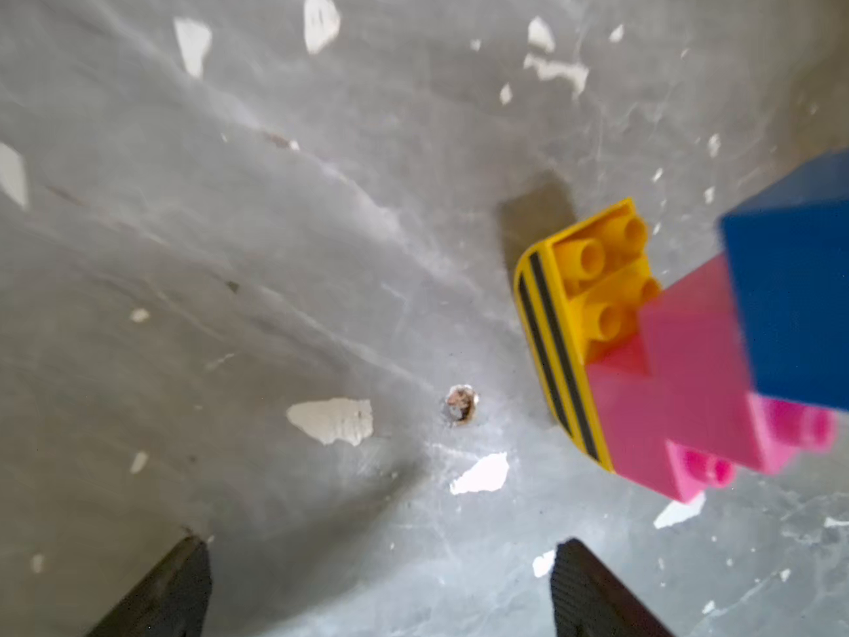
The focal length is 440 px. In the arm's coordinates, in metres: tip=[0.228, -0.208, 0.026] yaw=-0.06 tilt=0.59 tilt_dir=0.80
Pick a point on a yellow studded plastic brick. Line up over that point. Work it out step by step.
Yellow studded plastic brick: pixel (586, 282)
Going straight down, the gripper lands at: (347, 526)
Error right in the image: about 0.059 m
Error up in the image: about 0.058 m
Image right, in the arm's axes = (cos(yaw), sin(yaw)) = (cos(-0.06), sin(-0.06)) = (0.998, -0.060)
Image up, in the arm's axes = (-sin(yaw), cos(yaw)) = (0.060, 0.998)
Move = error right * image right + error up * image up = 0.059 * (0.998, -0.060) + 0.058 * (0.060, 0.998) = (0.062, 0.054) m
New position = tip + move = (0.228, -0.208) + (0.062, 0.054) = (0.290, -0.154) m
Distance to move = sqrt(0.062^2 + 0.054^2) = 0.082 m
Lined up to begin with (within 0.02 m)? 0.082 >= 0.02, so no
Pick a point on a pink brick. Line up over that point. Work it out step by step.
Pink brick: pixel (682, 415)
Going straight down, the gripper lands at: (347, 526)
Error right in the image: about 0.060 m
Error up in the image: about 0.031 m
Image right, in the arm's axes = (cos(yaw), sin(yaw)) = (cos(-0.06), sin(-0.06)) = (0.998, -0.060)
Image up, in the arm's axes = (-sin(yaw), cos(yaw)) = (0.060, 0.998)
Move = error right * image right + error up * image up = 0.060 * (0.998, -0.060) + 0.031 * (0.060, 0.998) = (0.062, 0.027) m
New position = tip + move = (0.228, -0.208) + (0.062, 0.027) = (0.290, -0.181) m
Distance to move = sqrt(0.062^2 + 0.027^2) = 0.068 m
Lined up to begin with (within 0.02 m)? 0.068 >= 0.02, so no
